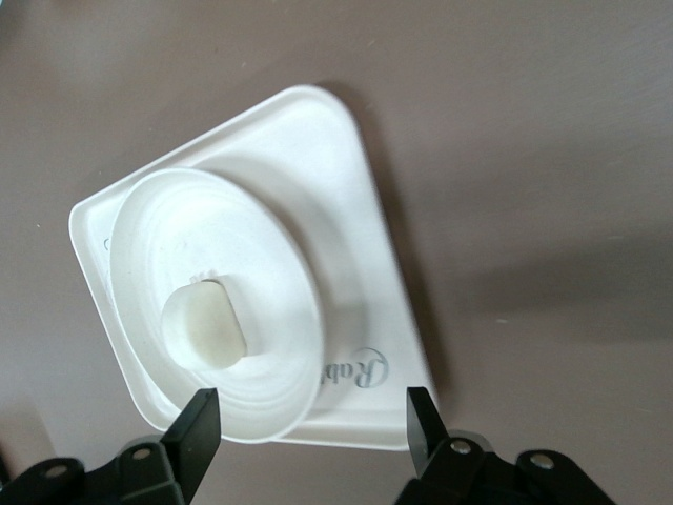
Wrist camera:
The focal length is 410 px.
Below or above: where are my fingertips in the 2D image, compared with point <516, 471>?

Above

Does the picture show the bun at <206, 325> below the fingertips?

No

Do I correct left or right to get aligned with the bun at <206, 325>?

Left

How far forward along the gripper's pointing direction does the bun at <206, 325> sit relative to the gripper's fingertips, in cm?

12.3 cm

